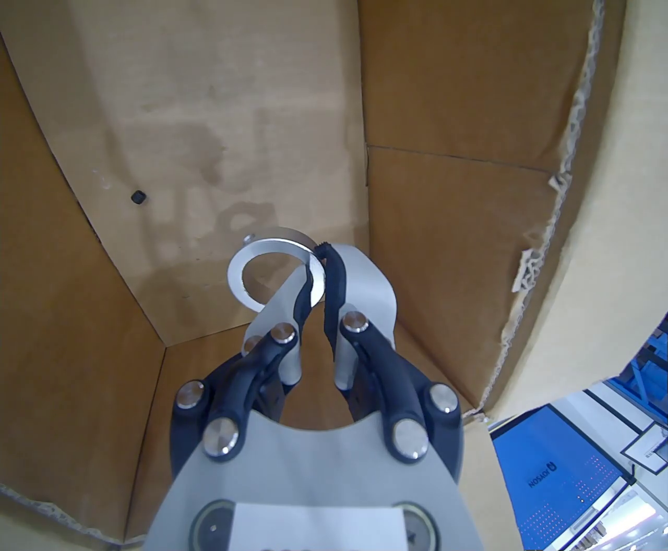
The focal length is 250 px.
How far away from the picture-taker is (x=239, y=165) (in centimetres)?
18.3

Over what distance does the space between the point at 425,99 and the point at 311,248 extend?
104 mm

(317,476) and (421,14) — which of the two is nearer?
(317,476)

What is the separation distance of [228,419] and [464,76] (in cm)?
15.5

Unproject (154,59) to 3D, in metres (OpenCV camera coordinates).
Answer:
(-0.100, -0.125, 0.141)

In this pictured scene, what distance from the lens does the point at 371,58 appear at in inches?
6.35

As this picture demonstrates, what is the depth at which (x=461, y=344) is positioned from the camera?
0.514 feet

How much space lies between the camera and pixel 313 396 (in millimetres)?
181

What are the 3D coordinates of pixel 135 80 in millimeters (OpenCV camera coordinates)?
(-113, -114, 143)

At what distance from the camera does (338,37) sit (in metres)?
0.16

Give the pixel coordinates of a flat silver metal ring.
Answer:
(245, 272)

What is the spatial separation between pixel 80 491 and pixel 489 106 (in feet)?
0.84

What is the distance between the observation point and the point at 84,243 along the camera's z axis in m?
0.16

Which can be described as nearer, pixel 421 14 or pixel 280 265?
pixel 421 14

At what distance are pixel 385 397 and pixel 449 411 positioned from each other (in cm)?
1.9

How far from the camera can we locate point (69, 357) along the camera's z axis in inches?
5.05

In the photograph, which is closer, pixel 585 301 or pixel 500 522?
pixel 585 301

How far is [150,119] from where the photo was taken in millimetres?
155
